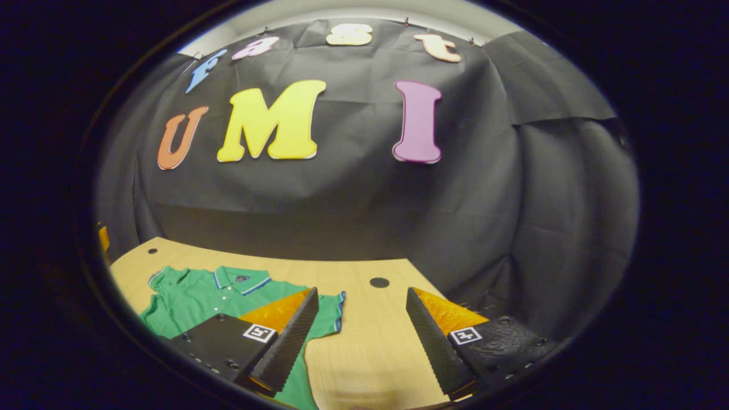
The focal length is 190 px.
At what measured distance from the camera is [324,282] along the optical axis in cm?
43.4

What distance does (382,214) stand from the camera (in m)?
0.53

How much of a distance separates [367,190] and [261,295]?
0.41 m

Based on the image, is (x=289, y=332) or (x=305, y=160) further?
(x=305, y=160)

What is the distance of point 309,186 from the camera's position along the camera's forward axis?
1.565 feet

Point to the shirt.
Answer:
(199, 299)

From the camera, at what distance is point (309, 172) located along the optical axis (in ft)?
1.55

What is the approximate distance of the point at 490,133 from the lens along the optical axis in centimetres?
49.2

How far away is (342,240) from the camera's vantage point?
53.6 cm

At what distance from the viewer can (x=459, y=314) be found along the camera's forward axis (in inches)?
3.37

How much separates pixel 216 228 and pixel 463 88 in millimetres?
1046

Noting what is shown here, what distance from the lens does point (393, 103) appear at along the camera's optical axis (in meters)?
0.47

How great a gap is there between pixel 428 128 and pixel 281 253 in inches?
24.75

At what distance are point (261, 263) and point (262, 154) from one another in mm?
374

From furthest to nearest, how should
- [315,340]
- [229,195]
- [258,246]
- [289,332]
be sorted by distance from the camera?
[258,246], [229,195], [315,340], [289,332]

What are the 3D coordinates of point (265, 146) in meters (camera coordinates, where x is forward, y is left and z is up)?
(0.448, 0.296, 0.211)

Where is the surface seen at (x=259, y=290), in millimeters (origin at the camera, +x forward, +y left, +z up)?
(341, 253, -219)

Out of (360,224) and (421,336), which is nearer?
(421,336)
